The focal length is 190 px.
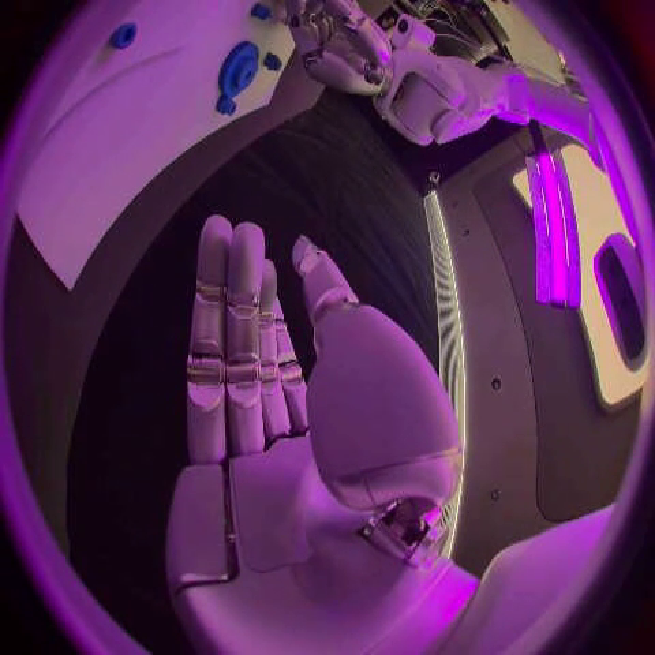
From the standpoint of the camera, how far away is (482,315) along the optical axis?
1229 mm

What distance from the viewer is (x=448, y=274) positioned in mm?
1619

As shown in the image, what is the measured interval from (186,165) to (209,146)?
0.047 m

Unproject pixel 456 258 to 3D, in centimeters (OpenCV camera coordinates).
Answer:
(147.2, -60.5, 165.2)

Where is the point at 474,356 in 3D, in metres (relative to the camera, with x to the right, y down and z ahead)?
(1.245, 0.193, 1.200)

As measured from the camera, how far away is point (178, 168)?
0.506ft

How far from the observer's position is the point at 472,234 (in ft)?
4.953

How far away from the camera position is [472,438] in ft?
3.216

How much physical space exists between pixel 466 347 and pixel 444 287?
20.46 inches

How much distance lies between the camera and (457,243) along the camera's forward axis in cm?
168.1

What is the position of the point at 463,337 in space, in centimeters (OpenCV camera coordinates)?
(124.2, 7.3, 134.3)

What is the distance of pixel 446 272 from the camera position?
5.360 feet

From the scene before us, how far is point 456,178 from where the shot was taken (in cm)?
191.4

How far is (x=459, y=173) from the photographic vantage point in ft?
6.174
